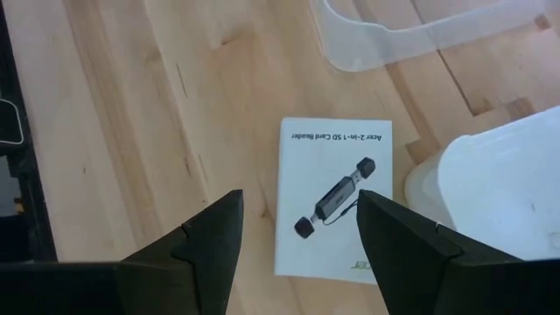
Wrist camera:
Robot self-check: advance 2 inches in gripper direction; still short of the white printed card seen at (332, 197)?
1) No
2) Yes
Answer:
2
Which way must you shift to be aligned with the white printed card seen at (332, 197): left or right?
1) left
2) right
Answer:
2
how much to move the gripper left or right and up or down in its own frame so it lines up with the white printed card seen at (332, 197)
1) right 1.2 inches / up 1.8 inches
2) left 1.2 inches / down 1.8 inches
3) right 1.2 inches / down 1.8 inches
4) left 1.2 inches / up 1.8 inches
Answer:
3
